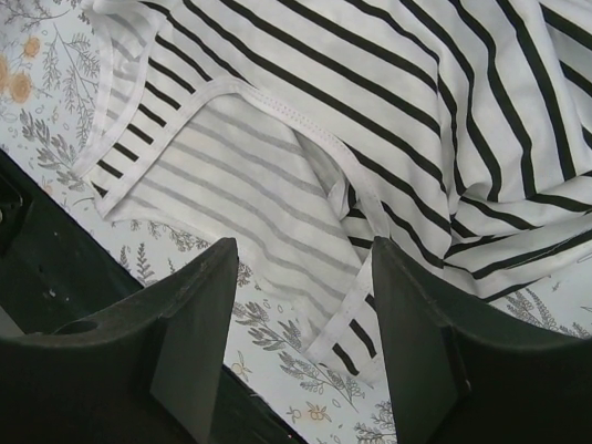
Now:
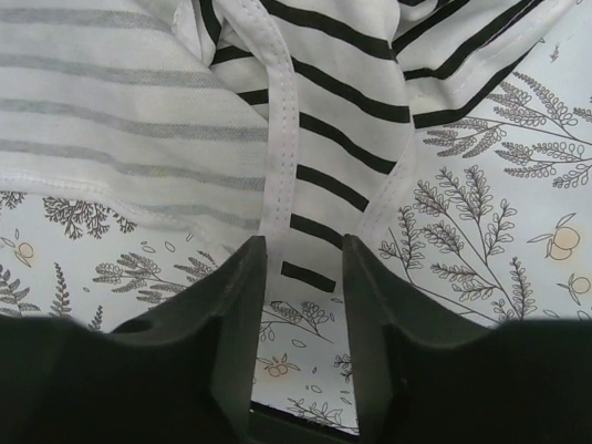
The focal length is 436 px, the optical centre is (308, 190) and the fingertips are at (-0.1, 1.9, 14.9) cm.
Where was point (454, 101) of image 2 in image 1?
[480, 293]
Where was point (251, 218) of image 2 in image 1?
[329, 312]
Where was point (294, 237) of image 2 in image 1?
[348, 332]
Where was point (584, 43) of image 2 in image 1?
[576, 287]
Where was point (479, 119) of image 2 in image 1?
[496, 308]
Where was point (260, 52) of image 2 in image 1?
[374, 225]
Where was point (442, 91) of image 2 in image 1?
[473, 284]
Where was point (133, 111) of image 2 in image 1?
[290, 231]
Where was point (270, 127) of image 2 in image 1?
[362, 268]
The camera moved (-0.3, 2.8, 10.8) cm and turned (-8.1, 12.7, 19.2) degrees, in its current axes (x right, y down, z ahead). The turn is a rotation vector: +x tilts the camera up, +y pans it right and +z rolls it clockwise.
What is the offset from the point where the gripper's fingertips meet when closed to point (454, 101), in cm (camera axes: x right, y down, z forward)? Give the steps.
Same point in image 1: (480, 293)
Lens distortion: small
Corrected for the turn = (480, 293) rotated by (8.1, -12.7, -19.2) degrees = (388, 184)
Shift in y = 184 - 101 = 83 px
Pixels from centre = 184 - 190 = -6 px
Depth = (focal length × move down - pixels from centre × move ahead) / shift = (436 × 2.8 - (-6) × 10.8) / 83 = (1220.8 - (-64.8)) / 83 = 1285.6 / 83 = 15.5 cm
Right of the camera = (x - centre x) × depth / focal length = (454 - 308) × 15.5 / 436 = 5.2 cm
Down from the camera = (y - centre y) × depth / focal length = (101 - 190) × 15.5 / 436 = -3.2 cm
From the fingertips = (right, down, depth) - fingertips = (5.2, -3.2, 15.5) - (-0.1, 1.9, 14.9) = (5.3, -5.1, 0.6) cm
Is that point where the fingertips would close? no
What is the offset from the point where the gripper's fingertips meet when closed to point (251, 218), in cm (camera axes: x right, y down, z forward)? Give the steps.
Same point in image 1: (329, 312)
Lens distortion: small
Corrected for the turn = (329, 312) rotated by (8.1, -12.7, -19.2) degrees = (262, 252)
Shift in y = 252 - 218 = 34 px
Pixels from centre = 252 - 190 = 62 px
Depth = (focal length × move down - pixels from centre × move ahead) / shift = (436 × 2.8 - 62 × 10.8) / 34 = (1220.8 - 669.6) / 34 = 551.2 / 34 = 16.2 cm
Right of the camera = (x - centre x) × depth / focal length = (251 - 308) × 16.2 / 436 = -2.1 cm
Down from the camera = (y - centre y) × depth / focal length = (218 - 190) × 16.2 / 436 = 1.0 cm
From the fingertips = (right, down, depth) - fingertips = (-2.1, 1.0, 16.2) - (-0.1, 1.9, 14.9) = (-2.0, -0.9, 1.3) cm
Is that point where the fingertips would close? maybe
